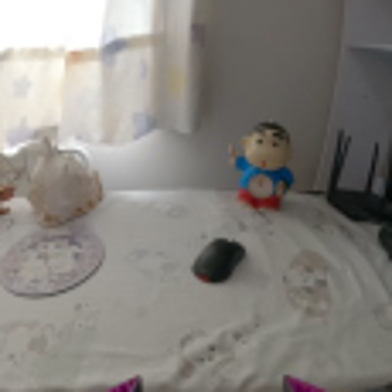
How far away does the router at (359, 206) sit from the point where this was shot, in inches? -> 30.7
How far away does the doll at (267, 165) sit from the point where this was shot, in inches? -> 26.9
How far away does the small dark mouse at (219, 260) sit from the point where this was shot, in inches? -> 20.2
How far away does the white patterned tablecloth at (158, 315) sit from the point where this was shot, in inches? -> 16.4
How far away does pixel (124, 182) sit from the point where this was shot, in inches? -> 41.1
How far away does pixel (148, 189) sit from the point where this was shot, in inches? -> 41.8
